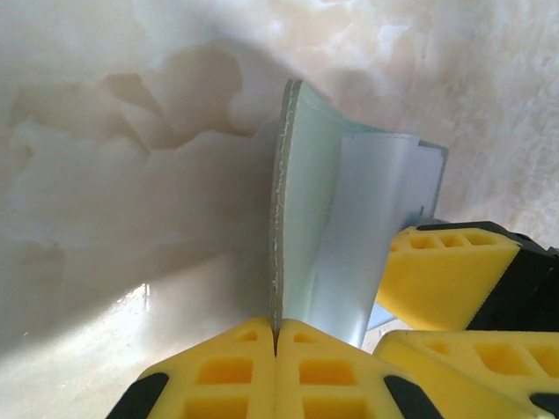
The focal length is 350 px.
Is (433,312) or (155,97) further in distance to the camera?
(433,312)

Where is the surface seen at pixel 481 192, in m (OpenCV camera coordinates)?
(0.147, -0.013, 0.254)

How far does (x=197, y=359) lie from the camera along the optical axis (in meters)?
0.068

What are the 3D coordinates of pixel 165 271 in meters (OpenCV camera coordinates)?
(-0.035, 0.019, 0.107)

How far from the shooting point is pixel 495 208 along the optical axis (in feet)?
0.923

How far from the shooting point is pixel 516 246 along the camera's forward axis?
13.8 centimetres

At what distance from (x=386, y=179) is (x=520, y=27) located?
0.187m

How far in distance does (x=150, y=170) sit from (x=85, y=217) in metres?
0.021

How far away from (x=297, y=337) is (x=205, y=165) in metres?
0.058

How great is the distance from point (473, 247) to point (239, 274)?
0.094 m

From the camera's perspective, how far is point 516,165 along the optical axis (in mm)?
289

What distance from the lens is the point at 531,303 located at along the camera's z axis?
145mm

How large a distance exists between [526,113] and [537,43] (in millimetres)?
50

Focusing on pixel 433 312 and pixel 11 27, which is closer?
pixel 11 27

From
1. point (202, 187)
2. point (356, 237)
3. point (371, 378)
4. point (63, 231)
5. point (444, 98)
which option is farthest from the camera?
point (444, 98)

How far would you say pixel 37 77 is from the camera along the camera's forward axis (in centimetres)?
7.5

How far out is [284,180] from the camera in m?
0.094

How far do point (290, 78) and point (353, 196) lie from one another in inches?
1.94

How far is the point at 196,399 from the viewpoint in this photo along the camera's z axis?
57mm

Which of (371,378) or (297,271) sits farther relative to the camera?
(297,271)

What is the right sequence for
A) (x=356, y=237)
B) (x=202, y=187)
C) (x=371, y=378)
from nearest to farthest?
(x=371, y=378)
(x=202, y=187)
(x=356, y=237)

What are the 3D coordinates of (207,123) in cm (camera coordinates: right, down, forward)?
(-2.2, -2.6, 10.4)

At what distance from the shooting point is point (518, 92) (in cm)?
25.4
